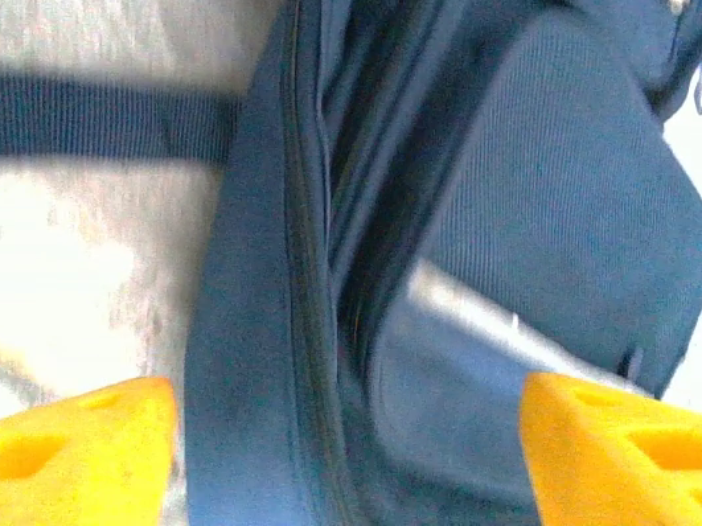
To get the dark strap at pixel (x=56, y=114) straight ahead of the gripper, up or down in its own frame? Up
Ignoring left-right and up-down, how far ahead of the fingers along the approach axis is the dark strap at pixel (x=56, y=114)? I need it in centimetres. 6.6 centimetres
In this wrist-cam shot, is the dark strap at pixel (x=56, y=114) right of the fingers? No
